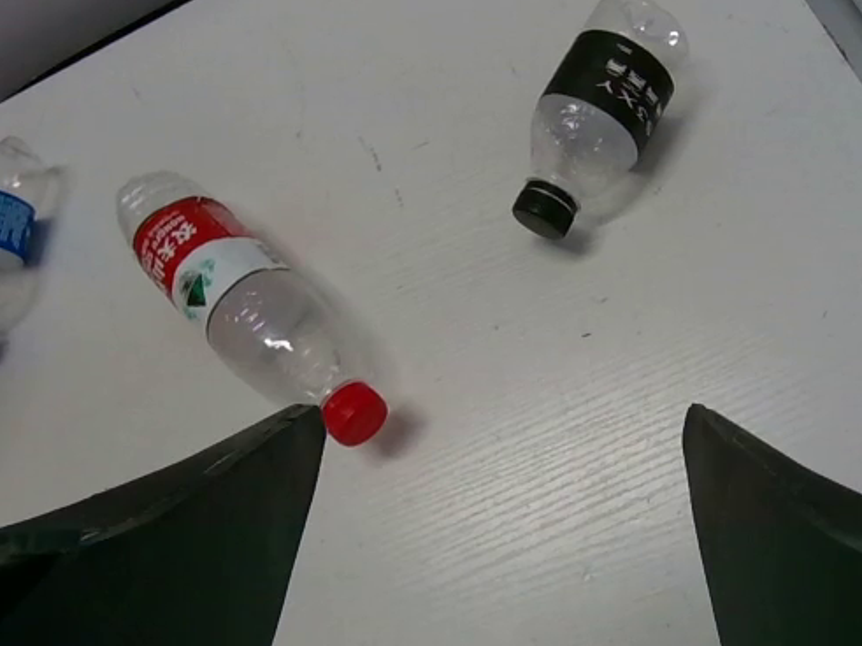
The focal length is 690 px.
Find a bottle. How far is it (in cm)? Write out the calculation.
Location: (603, 104)
Endpoints: (529, 229), (661, 9)
Apparent size = √((661 − 529)² + (229 − 9)²) = 257 px
Physical size ≈ 13.6 cm
Distance from the camera = focal length × physical size ÷ apparent size = 690 × 13.6 ÷ 257 = 36.5 cm
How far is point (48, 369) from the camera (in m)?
0.47
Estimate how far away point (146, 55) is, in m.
0.54
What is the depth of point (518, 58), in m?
0.44
